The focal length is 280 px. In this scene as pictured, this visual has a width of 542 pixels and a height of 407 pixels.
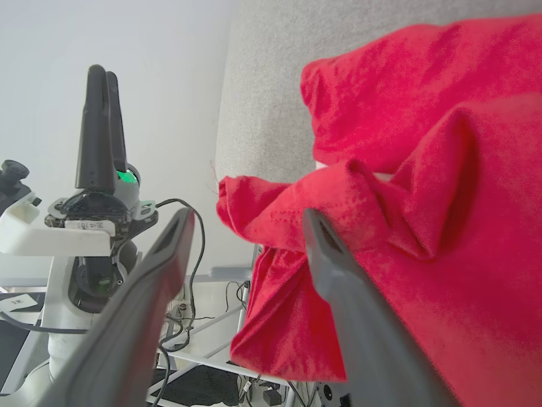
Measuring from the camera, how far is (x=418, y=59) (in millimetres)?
120

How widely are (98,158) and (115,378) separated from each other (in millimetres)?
172

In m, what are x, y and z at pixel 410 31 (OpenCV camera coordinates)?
(0.061, -0.075, 0.122)

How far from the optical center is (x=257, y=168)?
0.318 metres

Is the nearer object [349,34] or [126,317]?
[126,317]

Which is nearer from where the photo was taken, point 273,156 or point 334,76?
point 334,76

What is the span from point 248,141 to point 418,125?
25.0 centimetres

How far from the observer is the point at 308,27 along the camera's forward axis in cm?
22.9

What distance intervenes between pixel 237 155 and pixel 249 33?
16.9cm

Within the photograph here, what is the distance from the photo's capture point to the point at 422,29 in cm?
11.9

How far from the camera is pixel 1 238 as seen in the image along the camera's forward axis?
0.170 m

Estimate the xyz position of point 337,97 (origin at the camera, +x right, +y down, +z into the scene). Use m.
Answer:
(0.034, -0.056, 0.146)

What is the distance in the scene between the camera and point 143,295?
6.6 cm

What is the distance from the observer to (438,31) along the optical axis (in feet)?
0.373

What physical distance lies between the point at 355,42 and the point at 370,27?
12 mm

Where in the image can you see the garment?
[450,169]

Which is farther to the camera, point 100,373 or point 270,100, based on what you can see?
point 270,100

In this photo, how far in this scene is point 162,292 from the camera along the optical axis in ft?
0.235
